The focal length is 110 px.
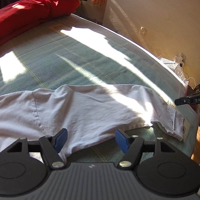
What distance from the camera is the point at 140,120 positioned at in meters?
0.273

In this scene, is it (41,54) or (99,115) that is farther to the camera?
(41,54)

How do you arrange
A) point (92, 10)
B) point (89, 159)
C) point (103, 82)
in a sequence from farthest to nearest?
1. point (92, 10)
2. point (103, 82)
3. point (89, 159)

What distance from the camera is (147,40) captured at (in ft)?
4.177

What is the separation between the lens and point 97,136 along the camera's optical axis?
8.76 inches

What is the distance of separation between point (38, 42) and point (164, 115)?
0.527m

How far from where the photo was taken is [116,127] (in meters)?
0.235

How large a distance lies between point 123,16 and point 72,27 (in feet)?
3.924

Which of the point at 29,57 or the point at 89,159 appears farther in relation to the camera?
the point at 29,57

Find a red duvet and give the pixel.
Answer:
(8, 20)

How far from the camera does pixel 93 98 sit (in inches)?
11.02

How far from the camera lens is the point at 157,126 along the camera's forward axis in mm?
274

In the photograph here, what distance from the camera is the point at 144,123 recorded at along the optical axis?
0.272 metres

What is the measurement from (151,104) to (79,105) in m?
0.188

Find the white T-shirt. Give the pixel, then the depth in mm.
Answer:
(77, 111), 254 mm

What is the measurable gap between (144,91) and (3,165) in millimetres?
335

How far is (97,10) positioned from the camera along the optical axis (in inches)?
58.11

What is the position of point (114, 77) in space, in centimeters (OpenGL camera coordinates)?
(4.4, 6.8, -33.8)

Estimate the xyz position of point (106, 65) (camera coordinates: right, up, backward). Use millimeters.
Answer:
(23, 113, -362)
